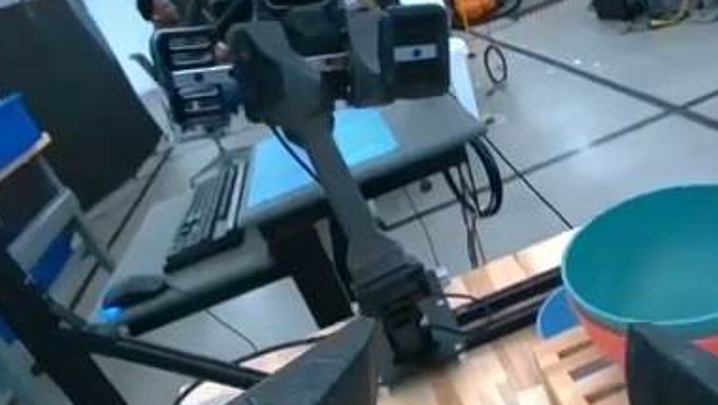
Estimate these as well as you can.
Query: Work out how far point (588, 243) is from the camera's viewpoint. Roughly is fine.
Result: 43 cm
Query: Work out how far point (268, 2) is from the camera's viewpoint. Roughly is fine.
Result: 43 cm
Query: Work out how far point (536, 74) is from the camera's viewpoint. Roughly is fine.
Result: 409 cm
